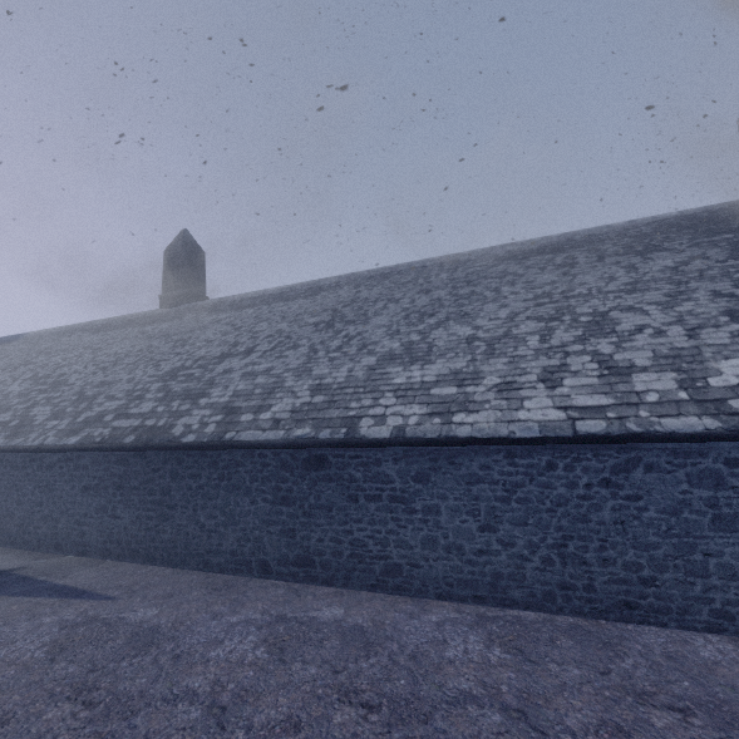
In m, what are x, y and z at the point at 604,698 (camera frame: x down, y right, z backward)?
(3.71, 2.65, -4.56)

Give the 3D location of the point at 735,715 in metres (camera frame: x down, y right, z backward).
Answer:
(3.62, 3.83, -4.22)

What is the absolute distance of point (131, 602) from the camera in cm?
758

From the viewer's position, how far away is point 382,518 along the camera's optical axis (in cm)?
774

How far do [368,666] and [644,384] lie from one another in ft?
20.6

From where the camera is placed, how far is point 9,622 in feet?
22.8

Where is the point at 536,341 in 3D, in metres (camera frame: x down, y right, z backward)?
(-0.61, 3.67, -8.84)

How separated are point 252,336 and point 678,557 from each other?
40.1ft

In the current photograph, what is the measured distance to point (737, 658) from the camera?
5205 millimetres

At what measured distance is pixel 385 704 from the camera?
4.59 metres

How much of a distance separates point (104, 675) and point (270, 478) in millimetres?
4036

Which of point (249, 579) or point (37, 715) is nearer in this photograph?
point (37, 715)

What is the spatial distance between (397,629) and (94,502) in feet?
29.0

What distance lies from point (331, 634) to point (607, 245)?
12.1 metres

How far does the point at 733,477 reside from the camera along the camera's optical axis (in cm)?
591

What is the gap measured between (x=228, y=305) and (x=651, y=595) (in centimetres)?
1674

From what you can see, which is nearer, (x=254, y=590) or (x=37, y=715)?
(x=37, y=715)

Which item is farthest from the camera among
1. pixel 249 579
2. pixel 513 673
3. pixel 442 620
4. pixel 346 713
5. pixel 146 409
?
pixel 146 409

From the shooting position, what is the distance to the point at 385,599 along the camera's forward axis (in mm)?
7329

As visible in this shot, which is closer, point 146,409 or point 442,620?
point 442,620

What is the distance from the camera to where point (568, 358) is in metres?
8.10

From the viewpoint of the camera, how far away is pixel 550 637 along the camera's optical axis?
5.84 metres

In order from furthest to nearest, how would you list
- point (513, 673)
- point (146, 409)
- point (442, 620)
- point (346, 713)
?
1. point (146, 409)
2. point (442, 620)
3. point (513, 673)
4. point (346, 713)
